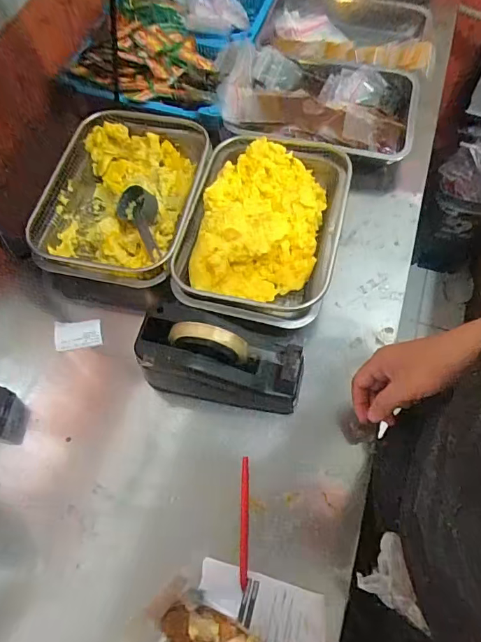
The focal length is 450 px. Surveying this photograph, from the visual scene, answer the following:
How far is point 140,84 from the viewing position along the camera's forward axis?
2.492 feet

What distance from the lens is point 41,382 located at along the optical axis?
1042 millimetres

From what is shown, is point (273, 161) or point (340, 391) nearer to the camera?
point (340, 391)

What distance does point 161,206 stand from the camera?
0.67 metres

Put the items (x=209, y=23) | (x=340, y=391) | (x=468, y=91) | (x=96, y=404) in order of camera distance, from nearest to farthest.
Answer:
1. (x=340, y=391)
2. (x=209, y=23)
3. (x=96, y=404)
4. (x=468, y=91)

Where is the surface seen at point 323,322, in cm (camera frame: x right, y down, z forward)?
(11.2, 0.1, 60.1)

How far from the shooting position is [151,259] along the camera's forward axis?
1.997 feet

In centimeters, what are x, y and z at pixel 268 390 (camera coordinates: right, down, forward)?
(3.3, 8.0, 51.5)

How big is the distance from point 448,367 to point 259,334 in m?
0.24

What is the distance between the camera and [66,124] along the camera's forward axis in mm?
795

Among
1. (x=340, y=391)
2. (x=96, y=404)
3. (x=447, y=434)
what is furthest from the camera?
(x=96, y=404)

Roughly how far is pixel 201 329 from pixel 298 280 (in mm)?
196

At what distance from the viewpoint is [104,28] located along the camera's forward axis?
774mm

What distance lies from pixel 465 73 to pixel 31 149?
1097 mm

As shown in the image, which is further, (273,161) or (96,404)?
(96,404)

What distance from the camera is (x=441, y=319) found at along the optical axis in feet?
4.88

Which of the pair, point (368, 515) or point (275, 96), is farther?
point (275, 96)

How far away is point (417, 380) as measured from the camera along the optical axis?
0.44m

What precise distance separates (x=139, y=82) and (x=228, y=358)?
0.54m

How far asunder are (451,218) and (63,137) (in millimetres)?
1049

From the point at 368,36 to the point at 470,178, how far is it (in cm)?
60.7

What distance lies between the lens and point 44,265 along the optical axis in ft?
2.00

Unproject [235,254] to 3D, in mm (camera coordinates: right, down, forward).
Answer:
(-7, -89, 590)
